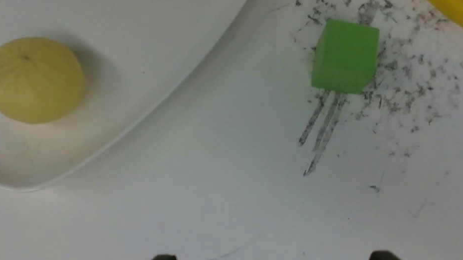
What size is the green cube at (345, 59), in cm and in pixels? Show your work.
True size ≈ 4.5 cm
Edge pixels: (339, 91), (352, 24)
Size in the image = √((352 − 339)² + (91 − 24)²) = 68 px
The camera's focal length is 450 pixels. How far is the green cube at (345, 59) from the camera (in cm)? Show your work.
Depth = focal length × true size / size in the image = 450 × 4.5 / 68 = 29.8 cm
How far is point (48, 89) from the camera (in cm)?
26.3
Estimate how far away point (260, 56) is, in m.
0.33
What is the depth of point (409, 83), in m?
0.33
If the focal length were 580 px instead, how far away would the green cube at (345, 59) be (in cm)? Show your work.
Depth = focal length × true size / size in the image = 580 × 4.5 / 68 = 38.4 cm
